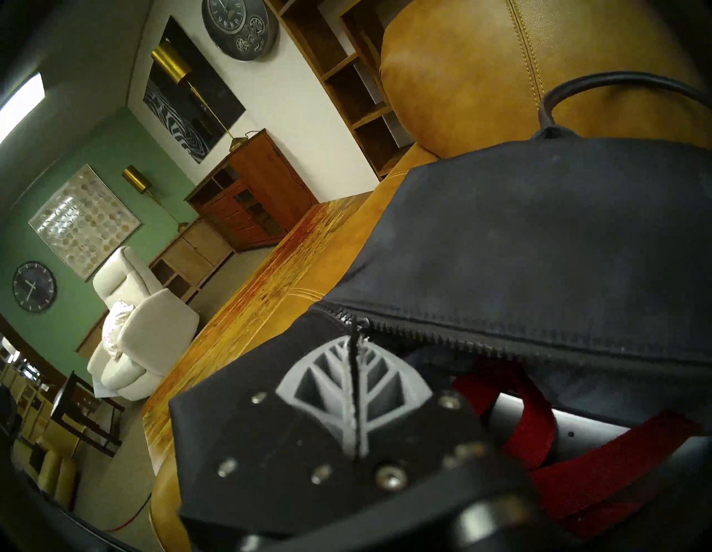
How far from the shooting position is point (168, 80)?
229.9cm

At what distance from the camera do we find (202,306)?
9.652 feet

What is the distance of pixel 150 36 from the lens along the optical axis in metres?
1.889

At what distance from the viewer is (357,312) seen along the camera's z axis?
5.04 inches

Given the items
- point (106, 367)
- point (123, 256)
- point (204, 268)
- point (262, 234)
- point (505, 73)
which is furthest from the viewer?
point (204, 268)

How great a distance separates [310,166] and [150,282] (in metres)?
1.655

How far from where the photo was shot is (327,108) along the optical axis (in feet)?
5.716

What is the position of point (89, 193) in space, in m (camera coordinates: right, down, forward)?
(-3.228, -0.938, 2.750)

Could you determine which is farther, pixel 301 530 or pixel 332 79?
pixel 332 79

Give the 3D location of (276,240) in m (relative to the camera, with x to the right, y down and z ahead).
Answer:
(-0.793, -0.310, 2.821)

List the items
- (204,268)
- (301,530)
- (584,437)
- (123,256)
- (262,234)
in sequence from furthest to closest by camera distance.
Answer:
(204,268) > (262,234) > (123,256) > (584,437) > (301,530)

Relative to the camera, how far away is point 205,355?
0.875 m

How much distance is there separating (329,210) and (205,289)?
9.323ft

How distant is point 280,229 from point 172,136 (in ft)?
6.801

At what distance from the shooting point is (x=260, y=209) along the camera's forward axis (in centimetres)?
250.1

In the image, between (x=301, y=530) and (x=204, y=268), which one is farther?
(x=204, y=268)

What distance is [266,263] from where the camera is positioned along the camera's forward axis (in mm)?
1175

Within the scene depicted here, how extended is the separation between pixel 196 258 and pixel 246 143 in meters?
2.034

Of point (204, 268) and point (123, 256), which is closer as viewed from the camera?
point (123, 256)

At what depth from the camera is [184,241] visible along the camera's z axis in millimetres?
3378

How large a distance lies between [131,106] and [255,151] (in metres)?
2.623

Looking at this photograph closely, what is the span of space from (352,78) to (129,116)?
3.584 m

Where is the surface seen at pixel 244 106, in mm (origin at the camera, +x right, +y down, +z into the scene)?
(-905, -1364, 2116)
